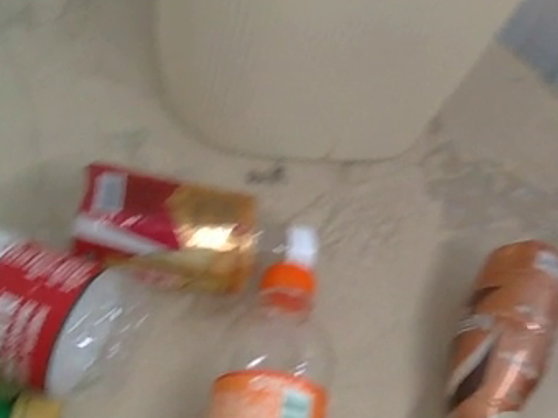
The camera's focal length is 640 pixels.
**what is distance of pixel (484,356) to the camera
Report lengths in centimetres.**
approx. 35cm

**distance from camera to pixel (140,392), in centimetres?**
approx. 34cm

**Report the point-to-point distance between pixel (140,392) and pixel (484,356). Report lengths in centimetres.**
approx. 19cm

